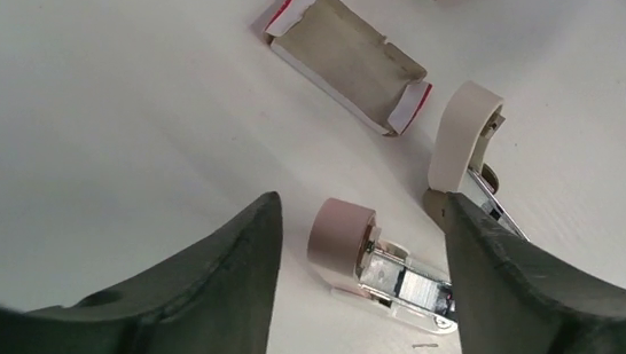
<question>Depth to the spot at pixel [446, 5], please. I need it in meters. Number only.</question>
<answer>0.257</answer>
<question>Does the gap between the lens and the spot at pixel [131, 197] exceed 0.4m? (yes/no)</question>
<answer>No.</answer>
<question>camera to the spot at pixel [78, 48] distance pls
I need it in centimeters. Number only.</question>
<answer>20.0</answer>
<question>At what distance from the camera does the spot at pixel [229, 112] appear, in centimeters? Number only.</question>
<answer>21.3</answer>
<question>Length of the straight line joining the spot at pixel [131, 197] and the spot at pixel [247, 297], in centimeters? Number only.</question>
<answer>10.3</answer>
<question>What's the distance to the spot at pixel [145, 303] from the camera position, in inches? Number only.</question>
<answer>3.0</answer>
